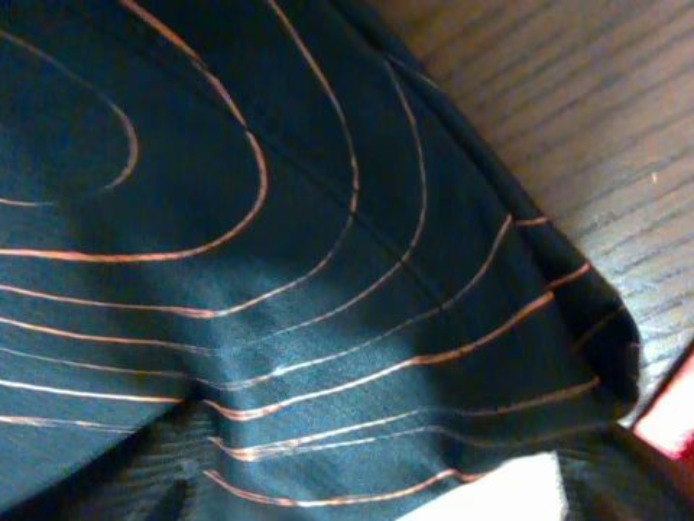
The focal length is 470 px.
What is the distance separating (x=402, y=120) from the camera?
0.227 ft

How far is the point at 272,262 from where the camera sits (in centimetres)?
8.1

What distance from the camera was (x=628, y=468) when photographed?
6.5 centimetres

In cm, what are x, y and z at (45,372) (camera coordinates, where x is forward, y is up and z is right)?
(10.0, -2.3, -6.2)

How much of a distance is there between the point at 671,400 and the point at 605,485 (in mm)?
34

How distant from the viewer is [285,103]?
70 millimetres

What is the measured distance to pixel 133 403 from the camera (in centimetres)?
10.2

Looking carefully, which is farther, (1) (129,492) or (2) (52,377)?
(2) (52,377)

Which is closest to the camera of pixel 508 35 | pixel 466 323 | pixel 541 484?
pixel 508 35

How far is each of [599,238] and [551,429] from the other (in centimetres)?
3.8

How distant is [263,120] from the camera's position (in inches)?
2.83

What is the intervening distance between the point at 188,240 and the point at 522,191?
56 mm

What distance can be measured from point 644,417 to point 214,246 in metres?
0.091

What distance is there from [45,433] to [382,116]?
102mm

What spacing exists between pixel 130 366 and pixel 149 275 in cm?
2.4

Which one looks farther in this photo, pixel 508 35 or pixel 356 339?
pixel 356 339

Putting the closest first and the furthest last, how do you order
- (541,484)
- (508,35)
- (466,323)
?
(508,35) → (466,323) → (541,484)

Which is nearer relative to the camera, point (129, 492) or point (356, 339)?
point (129, 492)

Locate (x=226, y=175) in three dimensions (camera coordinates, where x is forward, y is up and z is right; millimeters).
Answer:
(76, 13, -19)

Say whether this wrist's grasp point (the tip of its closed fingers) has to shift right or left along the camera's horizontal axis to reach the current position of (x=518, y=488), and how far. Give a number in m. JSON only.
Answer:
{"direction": "right", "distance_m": 0.033}

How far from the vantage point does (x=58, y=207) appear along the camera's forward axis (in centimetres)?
8.2

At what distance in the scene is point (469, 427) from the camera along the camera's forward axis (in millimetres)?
92

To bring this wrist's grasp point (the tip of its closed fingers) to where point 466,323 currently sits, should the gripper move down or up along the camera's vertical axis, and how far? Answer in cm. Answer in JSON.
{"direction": "up", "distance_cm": 2.3}

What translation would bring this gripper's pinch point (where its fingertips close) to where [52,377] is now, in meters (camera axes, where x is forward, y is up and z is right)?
(0.006, 0.010, -0.067)

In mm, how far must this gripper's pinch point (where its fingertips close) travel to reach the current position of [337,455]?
13

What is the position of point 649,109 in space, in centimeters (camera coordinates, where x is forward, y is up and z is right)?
(6.5, 2.2, 4.4)

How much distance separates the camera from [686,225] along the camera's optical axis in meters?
0.072
